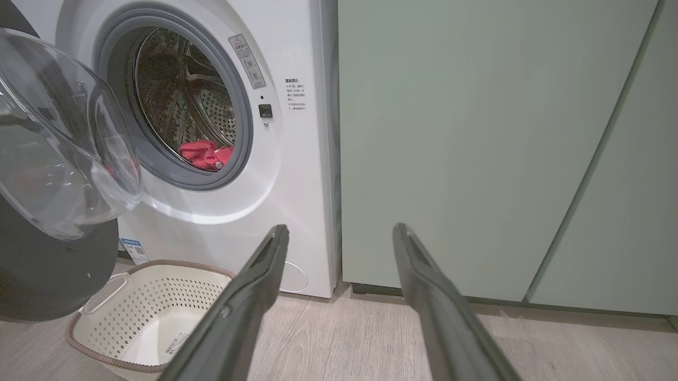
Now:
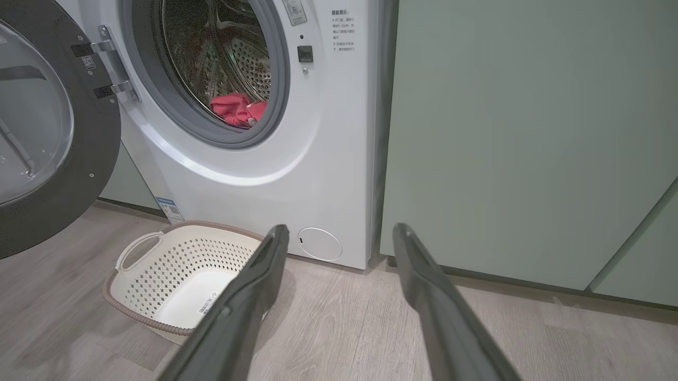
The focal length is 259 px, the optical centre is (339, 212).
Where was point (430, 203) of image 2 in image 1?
[381, 232]
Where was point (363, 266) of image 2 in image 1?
[329, 295]
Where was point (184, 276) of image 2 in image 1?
[149, 317]
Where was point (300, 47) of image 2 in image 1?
[260, 105]
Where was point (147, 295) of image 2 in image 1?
[110, 338]
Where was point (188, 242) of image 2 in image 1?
[154, 282]
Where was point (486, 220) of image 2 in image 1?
[430, 244]
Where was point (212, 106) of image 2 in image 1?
[181, 151]
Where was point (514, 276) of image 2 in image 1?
[462, 293]
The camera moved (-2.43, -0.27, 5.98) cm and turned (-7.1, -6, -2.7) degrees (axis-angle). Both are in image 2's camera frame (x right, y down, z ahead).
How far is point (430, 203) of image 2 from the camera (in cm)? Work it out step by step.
In image 1: (381, 232)
Lens distortion: small
Corrected for the turn = (381, 232) rotated by (7.1, 6, 2.7) degrees = (409, 203)
Parallax in x = 409 − 430 = -21 px
Pixels from centre = 409 − 339 = 70 px
Depth = (focal length × move right − pixels from centre × move ahead) ÷ parallax = (259 × (-2.43) − 70 × 5.98) ÷ (-21) = (-629.37 − 418.6) ÷ (-21) = -1047.97 ÷ (-21) = 49.9 cm
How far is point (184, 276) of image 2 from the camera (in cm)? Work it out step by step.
In image 1: (149, 317)
Lens distortion: small
Corrected for the turn = (149, 317) rotated by (7.1, 6, 2.7) degrees = (190, 268)
Parallax in y = 268 − 276 = -8 px, too small to triangulate
Estimated depth ≈ 69.1 cm
